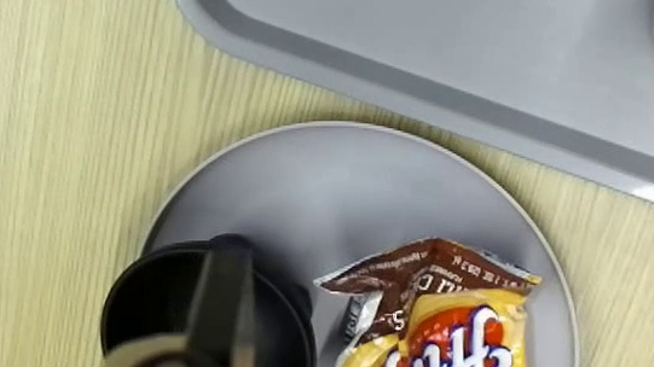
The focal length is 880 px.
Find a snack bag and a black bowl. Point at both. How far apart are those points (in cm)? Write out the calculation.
Snack bag: pixel (430, 357), depth ≈ 48.8 cm
Black bowl: pixel (146, 309), depth ≈ 50.8 cm
Gap in the image plane ≈ 16.3 cm
Depth gap = 50.8 − 48.8 = 2.0 cm
Distance = √(gap in the image plane² + depth gap²) = √(16.3² + 2.0²) = 16.4 cm
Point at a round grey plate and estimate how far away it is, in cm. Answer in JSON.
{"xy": [334, 188], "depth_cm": 50.1}
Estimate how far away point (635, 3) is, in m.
0.441
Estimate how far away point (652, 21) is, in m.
0.442
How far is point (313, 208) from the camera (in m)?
0.507
